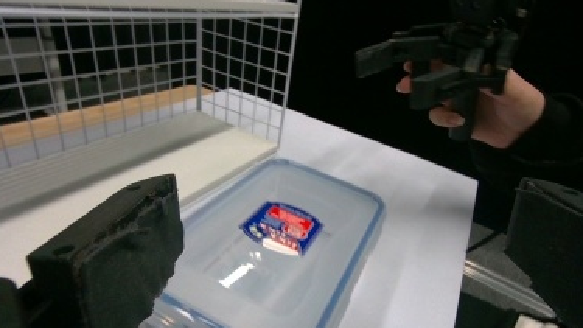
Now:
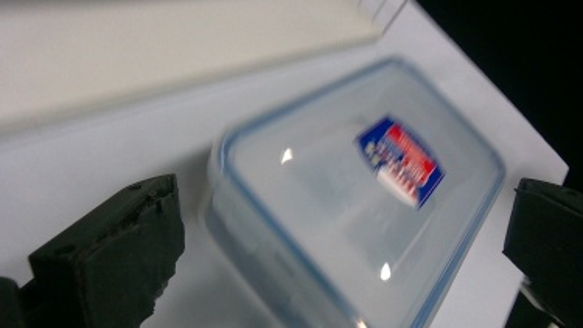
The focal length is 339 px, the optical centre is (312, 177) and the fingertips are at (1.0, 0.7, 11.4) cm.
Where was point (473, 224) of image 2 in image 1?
[357, 252]
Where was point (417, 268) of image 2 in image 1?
[307, 298]
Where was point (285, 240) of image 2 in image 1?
[190, 312]
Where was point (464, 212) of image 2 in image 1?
[346, 246]
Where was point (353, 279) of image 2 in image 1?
[247, 320]
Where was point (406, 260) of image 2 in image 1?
[297, 298]
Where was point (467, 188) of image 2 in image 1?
[347, 229]
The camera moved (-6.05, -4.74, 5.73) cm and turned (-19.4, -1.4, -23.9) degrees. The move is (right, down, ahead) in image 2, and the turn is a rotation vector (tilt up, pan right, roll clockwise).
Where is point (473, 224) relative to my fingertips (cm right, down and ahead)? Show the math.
Same point in image 1: (357, 252)
Lens distortion: small
Without the rotation = (357, 252) rotated by (19.4, 1.4, 23.9) degrees = (354, 152)
Shift in x = 354 − 473 = -119 px
Pixels from centre = 354 − 312 = 42 px
Depth = (focal length × move right − pixels from centre × move ahead) / shift = (339 × (-6.05) − 42 × 5.73) / (-119) = (-2050.95 − 240.66) / (-119) = -2291.61 / (-119) = 19.3 cm
Right of the camera = (x − centre x) × depth / focal length = (473 − 312) × 19.3 / 339 = 9.2 cm
Down from the camera = (y − centre y) × depth / focal length = (224 − 177) × 19.3 / 339 = 2.7 cm
Offset = (right, down, depth) − fingertips = (9.2, 2.7, 19.3) − (1.0, 0.7, 11.4) = (8.2, 2.0, 7.9) cm
Would closing now pinch that exact spot? no
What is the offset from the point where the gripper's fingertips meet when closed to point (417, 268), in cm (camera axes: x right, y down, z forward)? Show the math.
Same point in image 1: (307, 298)
Lens distortion: small
Without the rotation = (307, 298) rotated by (19.4, 1.4, 23.9) degrees = (292, 172)
Shift in x = 292 − 417 = -125 px
Pixels from centre = 292 − 312 = -20 px
Depth = (focal length × move right − pixels from centre × move ahead) / shift = (339 × (-6.05) − (-20) × 5.73) / (-125) = (-2050.95 − (-114.6)) / (-125) = -1936.35 / (-125) = 15.5 cm
Right of the camera = (x − centre x) × depth / focal length = (417 − 312) × 15.5 / 339 = 4.8 cm
Down from the camera = (y − centre y) × depth / focal length = (268 − 177) × 15.5 / 339 = 4.2 cm
Offset = (right, down, depth) − fingertips = (4.8, 4.2, 15.5) − (1.0, 0.7, 11.4) = (3.8, 3.5, 4.1) cm
Would closing now pinch that exact spot? no
